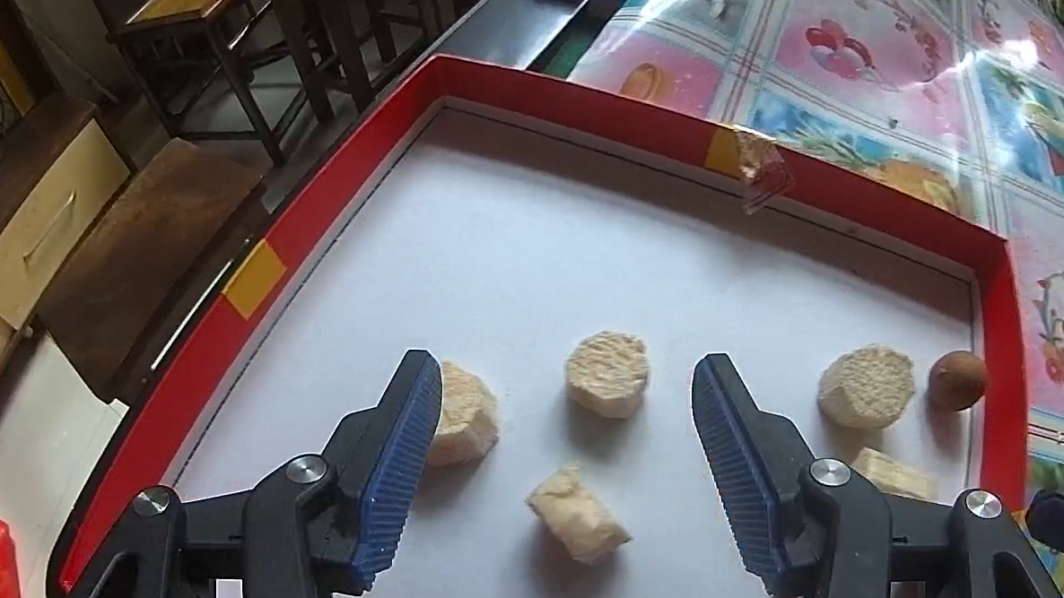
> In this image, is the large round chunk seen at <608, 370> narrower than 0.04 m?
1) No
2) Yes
2
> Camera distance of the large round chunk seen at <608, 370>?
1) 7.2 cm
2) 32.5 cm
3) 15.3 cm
3
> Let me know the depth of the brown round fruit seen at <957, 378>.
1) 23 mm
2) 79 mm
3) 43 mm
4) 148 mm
4
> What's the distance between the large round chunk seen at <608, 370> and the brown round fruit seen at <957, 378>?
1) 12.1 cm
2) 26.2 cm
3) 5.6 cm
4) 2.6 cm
1
